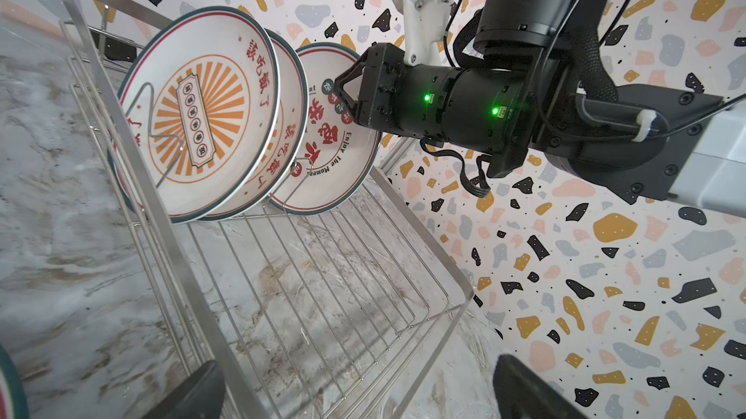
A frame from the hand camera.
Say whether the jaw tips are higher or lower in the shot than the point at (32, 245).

The jaw tips are lower in the shot.

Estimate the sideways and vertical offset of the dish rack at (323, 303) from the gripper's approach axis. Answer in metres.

It's 0.038 m to the left and 0.145 m down.

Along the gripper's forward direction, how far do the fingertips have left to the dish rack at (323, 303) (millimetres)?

About 191 mm, forward only.

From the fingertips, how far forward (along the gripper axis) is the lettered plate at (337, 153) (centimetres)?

The lettered plate at (337, 153): 27.7 cm.

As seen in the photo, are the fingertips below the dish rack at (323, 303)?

Yes.

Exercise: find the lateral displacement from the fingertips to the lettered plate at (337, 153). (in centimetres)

Maybe 2.2 cm to the left.

